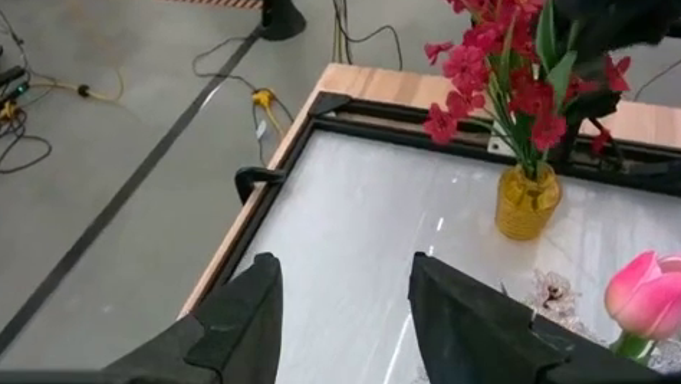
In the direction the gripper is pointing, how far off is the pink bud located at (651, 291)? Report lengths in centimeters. approximately 8.9 centimeters
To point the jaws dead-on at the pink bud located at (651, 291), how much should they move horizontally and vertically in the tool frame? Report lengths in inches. 5.9 inches to the right, then 2.4 inches down
